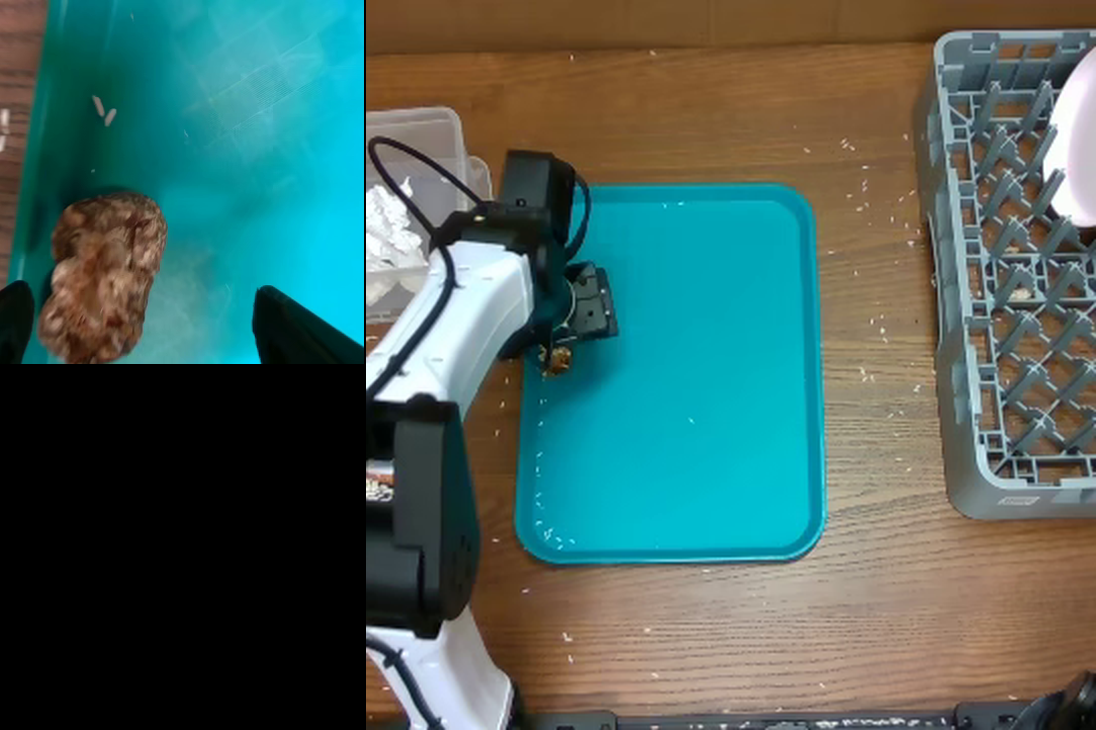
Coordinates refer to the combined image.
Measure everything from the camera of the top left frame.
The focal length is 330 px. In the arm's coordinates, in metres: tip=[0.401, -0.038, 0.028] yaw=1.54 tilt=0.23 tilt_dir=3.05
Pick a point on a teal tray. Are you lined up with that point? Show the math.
Teal tray: at (306, 152)
Where the gripper would land: (141, 288)
Gap right in the picture ~ 0.059 m
Gap up in the picture ~ 0.039 m
Picture right, in the arm's axes = (cos(yaw), sin(yaw)) = (cos(1.54), sin(1.54)) = (0.031, 1.000)
Picture up, in the arm's axes = (-sin(yaw), cos(yaw)) = (-1.000, 0.031)
Move = gap right * picture right + gap up * picture up = 0.059 * (0.031, 1.000) + 0.039 * (-1.000, 0.031) = (-0.037, 0.060) m
Target = tip + move = (0.401, -0.038) + (-0.037, 0.060) = (0.364, 0.022) m
Length of the move = sqrt((-0.037)**2 + 0.060**2) = 0.070 m
Lined up (within 0.02 m)? 0.070 >= 0.02, so no
